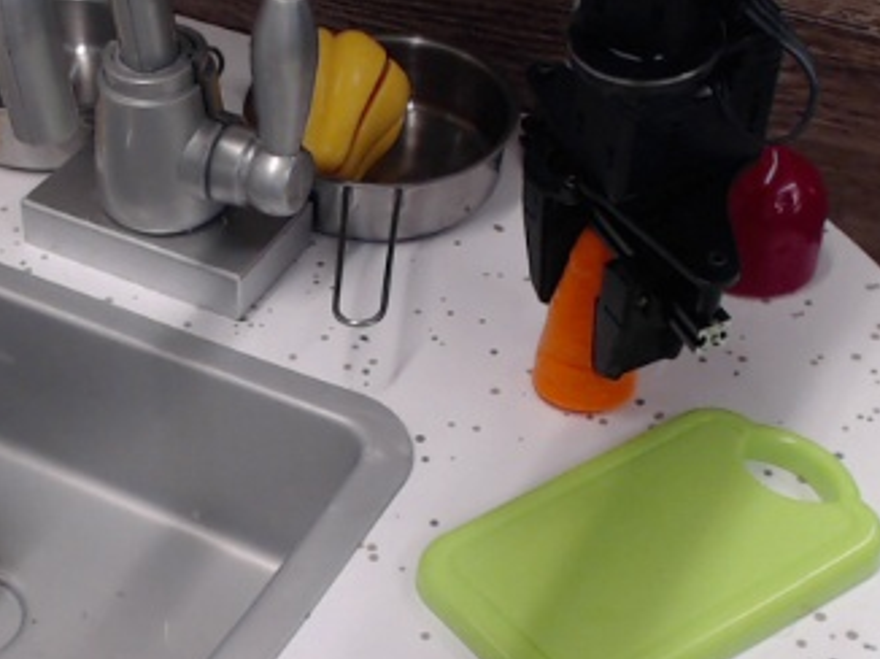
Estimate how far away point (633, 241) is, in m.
0.467
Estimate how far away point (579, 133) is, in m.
0.459
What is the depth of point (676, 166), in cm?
44.9
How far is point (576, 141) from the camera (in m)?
0.463
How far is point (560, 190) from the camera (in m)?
0.487
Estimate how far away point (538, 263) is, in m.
0.512
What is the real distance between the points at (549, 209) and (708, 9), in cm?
9.0
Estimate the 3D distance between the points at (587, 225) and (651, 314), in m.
0.053
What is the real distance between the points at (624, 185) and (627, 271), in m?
0.024
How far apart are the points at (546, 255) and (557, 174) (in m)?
0.030
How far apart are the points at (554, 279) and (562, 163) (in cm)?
4.4
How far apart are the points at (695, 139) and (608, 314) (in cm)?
5.6
